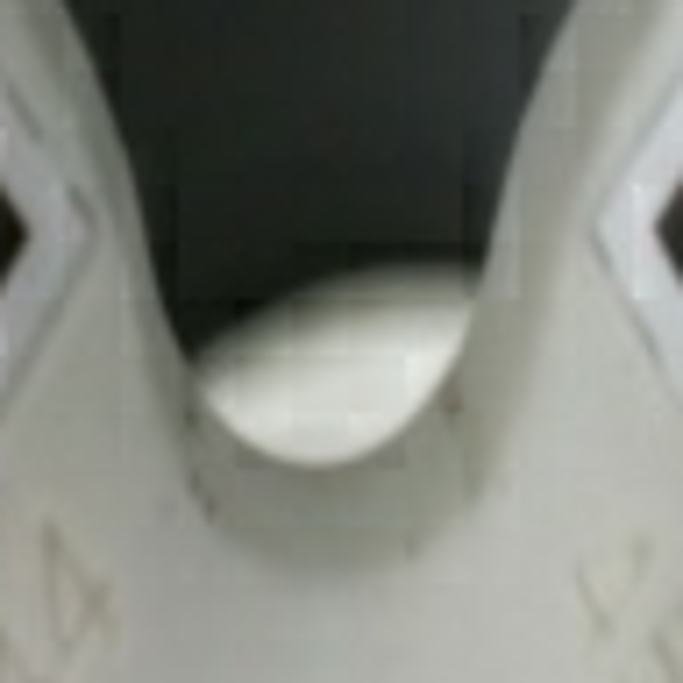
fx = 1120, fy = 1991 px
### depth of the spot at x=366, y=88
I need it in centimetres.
Depth: 20.5cm.

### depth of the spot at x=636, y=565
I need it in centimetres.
Somewhere near 7.1cm.

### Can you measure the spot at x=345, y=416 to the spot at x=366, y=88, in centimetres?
About 3.4cm.

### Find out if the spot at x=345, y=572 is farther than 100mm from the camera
no

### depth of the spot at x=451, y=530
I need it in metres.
The spot at x=451, y=530 sits about 0.069m away.

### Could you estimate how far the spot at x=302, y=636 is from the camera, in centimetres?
Its depth is about 7.0cm.

